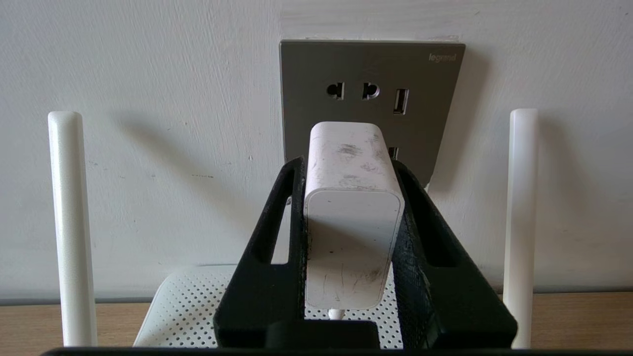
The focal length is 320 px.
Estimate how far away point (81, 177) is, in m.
0.161
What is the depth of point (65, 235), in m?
0.159
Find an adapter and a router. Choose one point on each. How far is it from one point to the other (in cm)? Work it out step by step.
Adapter: pixel (352, 217), depth ≈ 9.7 cm
Router: pixel (188, 302), depth ≈ 20.5 cm
Offset in the image plane ≈ 11.3 cm
Depth offset = 20.5 - 9.7 = 10.8 cm
Distance = sqrt(offset in the image plane^2 + depth offset^2) = sqrt(11.3^2 + 10.8^2) = 15.6 cm
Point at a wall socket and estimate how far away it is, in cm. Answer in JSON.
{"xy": [420, 74], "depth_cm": 15.9}
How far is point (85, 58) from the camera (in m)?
0.158
